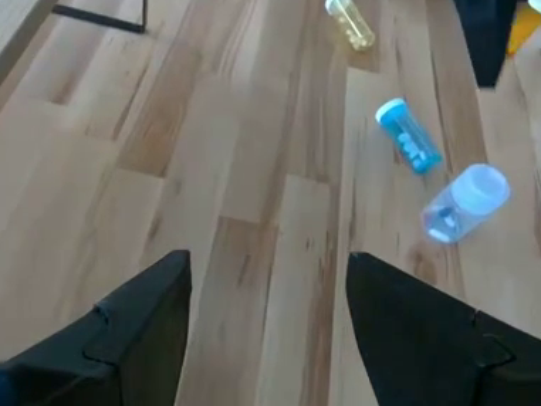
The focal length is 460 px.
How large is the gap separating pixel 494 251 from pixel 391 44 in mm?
235

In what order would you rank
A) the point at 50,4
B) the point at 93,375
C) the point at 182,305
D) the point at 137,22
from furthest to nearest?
the point at 137,22 > the point at 50,4 > the point at 182,305 > the point at 93,375

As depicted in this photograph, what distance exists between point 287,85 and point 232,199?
5.28 inches

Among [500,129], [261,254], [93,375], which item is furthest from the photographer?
[500,129]

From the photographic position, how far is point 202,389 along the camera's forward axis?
0.267 m

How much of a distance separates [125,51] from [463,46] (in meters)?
0.354

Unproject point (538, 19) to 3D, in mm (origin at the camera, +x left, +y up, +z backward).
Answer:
(-271, 187, -480)

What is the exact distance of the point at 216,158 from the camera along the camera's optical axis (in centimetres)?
35.4

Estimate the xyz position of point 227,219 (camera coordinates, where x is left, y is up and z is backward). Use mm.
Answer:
(31, -12, -329)

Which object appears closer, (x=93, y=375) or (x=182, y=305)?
(x=93, y=375)

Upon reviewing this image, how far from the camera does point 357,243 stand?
0.343 m

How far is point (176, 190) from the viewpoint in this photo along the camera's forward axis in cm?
33.1

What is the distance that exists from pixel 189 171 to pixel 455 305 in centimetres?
28.1

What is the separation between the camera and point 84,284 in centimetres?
28.1

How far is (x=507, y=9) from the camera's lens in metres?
0.239

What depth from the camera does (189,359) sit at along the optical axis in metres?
0.273

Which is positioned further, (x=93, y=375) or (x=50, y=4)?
(x=50, y=4)

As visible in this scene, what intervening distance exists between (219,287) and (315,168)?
12.9 centimetres

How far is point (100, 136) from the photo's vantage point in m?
0.339

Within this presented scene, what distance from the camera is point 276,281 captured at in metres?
0.313

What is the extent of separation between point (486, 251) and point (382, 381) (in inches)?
12.21

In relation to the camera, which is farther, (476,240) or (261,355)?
(476,240)

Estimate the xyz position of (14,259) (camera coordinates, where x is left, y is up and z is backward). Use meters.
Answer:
(0.161, -0.035, -0.278)
